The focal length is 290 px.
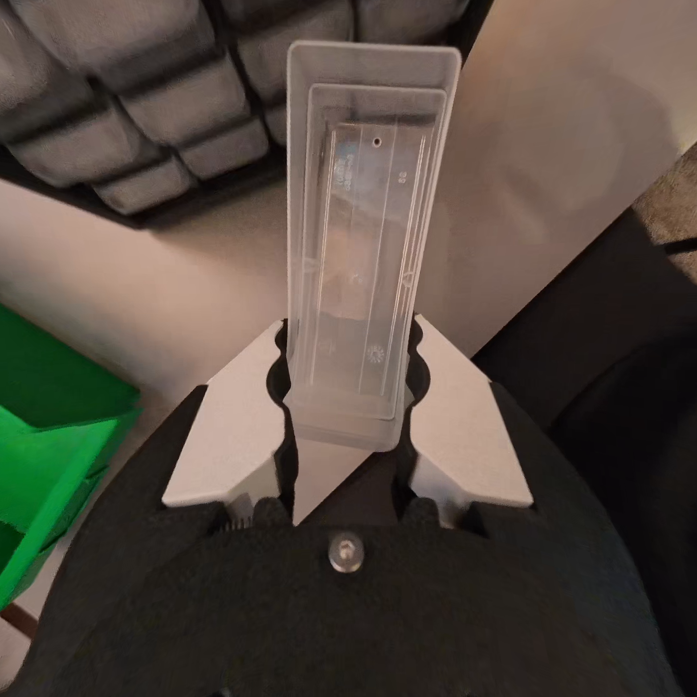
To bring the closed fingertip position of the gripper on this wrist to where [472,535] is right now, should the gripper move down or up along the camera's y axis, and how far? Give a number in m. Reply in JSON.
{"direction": "down", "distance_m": 0.048}

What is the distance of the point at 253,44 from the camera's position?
134 millimetres

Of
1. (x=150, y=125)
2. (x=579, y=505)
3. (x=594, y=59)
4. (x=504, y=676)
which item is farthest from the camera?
(x=594, y=59)

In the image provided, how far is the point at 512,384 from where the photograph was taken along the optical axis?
0.266 meters

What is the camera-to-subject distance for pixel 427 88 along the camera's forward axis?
111 millimetres

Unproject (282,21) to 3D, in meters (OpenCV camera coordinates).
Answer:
(-0.030, -0.146, 0.131)

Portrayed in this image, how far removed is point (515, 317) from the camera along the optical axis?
0.850 ft

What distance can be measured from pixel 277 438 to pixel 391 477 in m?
0.236

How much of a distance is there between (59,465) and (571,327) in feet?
1.599

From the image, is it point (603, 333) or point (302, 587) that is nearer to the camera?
point (302, 587)

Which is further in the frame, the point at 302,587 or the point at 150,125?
the point at 150,125

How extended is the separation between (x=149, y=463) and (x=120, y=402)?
0.218 m

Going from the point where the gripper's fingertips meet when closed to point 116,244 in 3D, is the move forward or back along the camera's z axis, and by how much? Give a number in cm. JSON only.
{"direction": "forward", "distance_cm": 9.9}

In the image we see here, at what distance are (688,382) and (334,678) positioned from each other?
0.316 m

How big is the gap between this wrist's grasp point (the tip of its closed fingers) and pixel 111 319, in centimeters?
23.5

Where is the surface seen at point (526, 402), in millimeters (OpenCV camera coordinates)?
(163, 49, 268)

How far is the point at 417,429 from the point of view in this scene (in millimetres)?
76

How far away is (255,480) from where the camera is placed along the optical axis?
0.214 feet

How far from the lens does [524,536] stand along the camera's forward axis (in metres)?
0.055

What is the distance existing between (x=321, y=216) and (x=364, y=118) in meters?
0.043

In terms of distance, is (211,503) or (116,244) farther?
(116,244)

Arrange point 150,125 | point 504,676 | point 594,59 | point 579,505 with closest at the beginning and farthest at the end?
1. point 504,676
2. point 579,505
3. point 150,125
4. point 594,59

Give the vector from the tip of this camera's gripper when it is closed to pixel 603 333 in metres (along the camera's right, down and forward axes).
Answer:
(0.228, 0.002, 0.110)

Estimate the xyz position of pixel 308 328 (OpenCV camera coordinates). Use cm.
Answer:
(-1.9, -1.0, 14.1)

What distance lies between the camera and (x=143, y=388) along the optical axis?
0.267 m

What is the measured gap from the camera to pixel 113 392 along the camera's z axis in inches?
9.54

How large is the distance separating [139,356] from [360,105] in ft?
0.861
